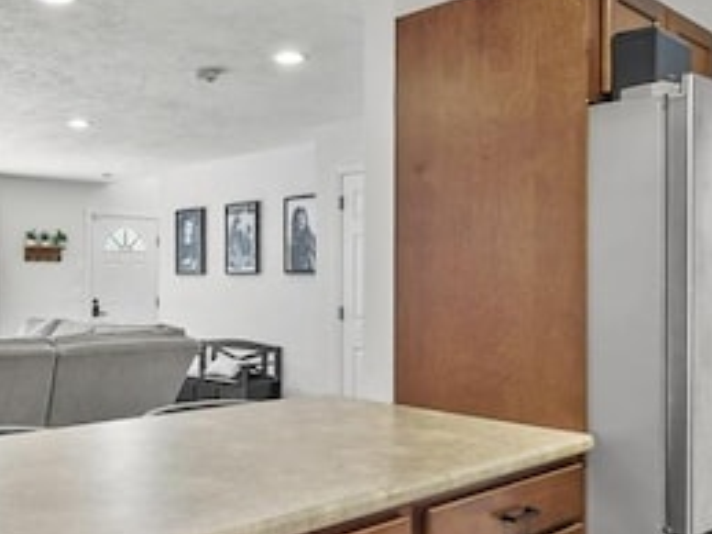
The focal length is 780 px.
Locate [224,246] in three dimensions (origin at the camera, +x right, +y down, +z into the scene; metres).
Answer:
(-1.35, -0.20, 7.68)

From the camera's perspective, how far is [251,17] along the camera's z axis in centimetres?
350

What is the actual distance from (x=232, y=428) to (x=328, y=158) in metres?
4.34

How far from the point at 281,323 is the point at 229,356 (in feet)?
2.02

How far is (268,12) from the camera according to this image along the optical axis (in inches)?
135

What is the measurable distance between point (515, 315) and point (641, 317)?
340 millimetres

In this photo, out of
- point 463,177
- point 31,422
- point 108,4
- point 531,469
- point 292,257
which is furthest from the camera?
point 292,257

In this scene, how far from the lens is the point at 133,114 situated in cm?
540

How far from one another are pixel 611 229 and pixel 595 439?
0.52 metres

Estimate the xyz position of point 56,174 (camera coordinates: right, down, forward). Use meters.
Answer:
(-3.30, -1.01, 8.20)

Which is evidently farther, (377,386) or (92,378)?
(92,378)

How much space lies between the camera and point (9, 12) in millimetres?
3291

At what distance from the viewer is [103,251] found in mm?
8956

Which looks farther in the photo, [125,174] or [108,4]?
[125,174]

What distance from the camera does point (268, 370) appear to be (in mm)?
6995

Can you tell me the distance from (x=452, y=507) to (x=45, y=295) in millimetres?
7747

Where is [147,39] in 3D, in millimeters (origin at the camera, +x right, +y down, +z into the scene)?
(-1041, -1114, 3754)

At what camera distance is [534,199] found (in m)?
2.18

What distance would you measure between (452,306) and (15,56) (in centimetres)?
291

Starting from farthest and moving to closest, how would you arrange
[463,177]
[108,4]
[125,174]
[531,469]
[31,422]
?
1. [125,174]
2. [31,422]
3. [108,4]
4. [463,177]
5. [531,469]

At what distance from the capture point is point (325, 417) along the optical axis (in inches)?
87.8

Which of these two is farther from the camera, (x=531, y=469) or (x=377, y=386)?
(x=377, y=386)

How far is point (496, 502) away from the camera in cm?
176
